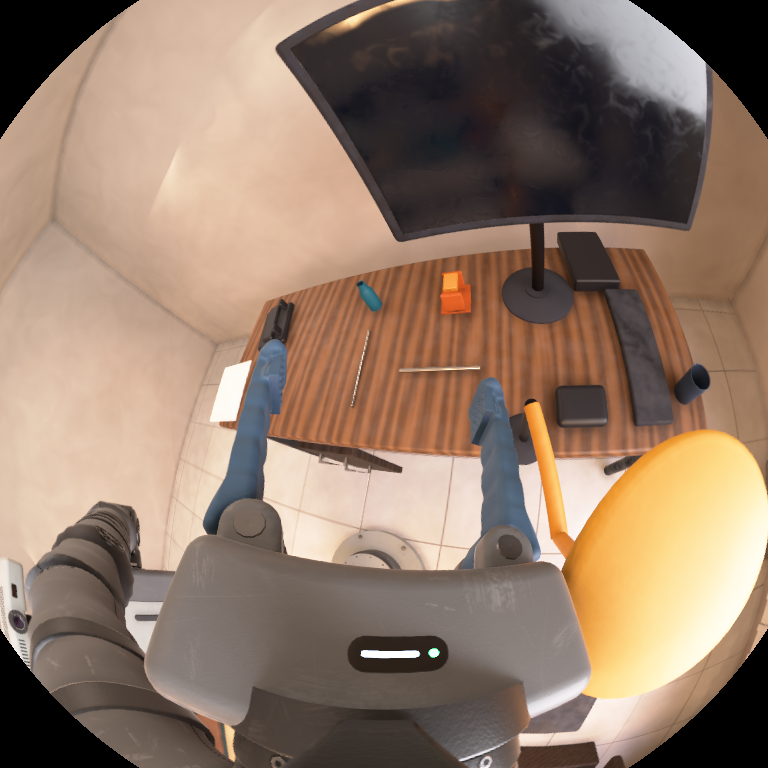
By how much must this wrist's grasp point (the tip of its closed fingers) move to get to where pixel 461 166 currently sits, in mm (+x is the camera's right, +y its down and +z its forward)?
(102, -280, 92)

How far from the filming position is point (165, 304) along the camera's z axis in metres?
2.195

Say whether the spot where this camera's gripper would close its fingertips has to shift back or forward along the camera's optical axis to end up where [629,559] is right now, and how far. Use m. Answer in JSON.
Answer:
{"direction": "back", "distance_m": 0.126}

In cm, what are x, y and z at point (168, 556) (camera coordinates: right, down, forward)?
(-235.6, 188.6, 191.3)

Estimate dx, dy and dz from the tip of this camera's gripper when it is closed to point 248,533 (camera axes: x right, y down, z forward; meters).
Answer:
(-0.034, 0.042, -0.119)

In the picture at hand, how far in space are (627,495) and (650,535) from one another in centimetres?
1.8

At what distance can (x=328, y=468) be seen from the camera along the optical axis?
1.591m

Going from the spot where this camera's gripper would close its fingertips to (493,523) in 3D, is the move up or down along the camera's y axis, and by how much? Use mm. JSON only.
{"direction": "down", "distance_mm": 55}

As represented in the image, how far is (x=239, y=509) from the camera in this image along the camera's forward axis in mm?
64

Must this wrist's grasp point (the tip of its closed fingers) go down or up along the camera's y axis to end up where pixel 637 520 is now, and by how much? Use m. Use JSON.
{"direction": "down", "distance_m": 0.048}

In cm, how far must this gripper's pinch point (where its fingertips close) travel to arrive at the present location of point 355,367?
67.3

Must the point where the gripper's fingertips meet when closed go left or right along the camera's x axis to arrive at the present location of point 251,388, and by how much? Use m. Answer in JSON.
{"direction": "left", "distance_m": 0.062}

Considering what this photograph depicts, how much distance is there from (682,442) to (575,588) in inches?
2.50

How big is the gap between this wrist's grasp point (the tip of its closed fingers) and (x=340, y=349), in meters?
0.749

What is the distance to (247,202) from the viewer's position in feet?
3.762

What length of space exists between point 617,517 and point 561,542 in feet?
0.881

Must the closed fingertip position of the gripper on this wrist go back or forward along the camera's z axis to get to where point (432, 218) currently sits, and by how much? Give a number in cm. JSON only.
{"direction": "forward", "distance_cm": 18.2}

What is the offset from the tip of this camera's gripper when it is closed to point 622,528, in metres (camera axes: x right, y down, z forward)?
(0.078, 0.050, -0.121)

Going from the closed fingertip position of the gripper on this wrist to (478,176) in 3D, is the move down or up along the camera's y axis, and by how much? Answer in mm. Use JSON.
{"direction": "up", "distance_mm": 272}

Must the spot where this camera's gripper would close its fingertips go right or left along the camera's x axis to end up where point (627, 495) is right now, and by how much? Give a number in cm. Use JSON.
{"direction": "right", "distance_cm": 8.1}
